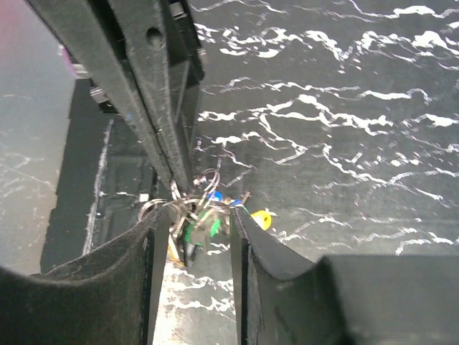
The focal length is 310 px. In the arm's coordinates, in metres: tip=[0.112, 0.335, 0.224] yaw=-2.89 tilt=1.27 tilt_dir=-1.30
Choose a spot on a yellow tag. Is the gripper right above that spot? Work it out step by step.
Yellow tag: pixel (263, 215)
Going straight down, the gripper lands at: (218, 265)
Gap right in the image ≈ 0.052 m
Gap up in the image ≈ 0.052 m
Image right, in the arm's axes = (cos(yaw), sin(yaw)) = (cos(-2.89), sin(-2.89)) = (-0.969, -0.249)
Image up, in the arm's axes = (-sin(yaw), cos(yaw)) = (0.249, -0.969)
Move = gap right × image right + gap up × image up = 0.052 × (-0.969, -0.249) + 0.052 × (0.249, -0.969) = (-0.037, -0.063) m
Goal = tip + move = (0.112, 0.335) + (-0.037, -0.063) = (0.075, 0.272) m
Distance to move = √((-0.037)² + (-0.063)²) = 0.073 m
Lined up (within 0.02 m)? 0.073 ≥ 0.02, so no
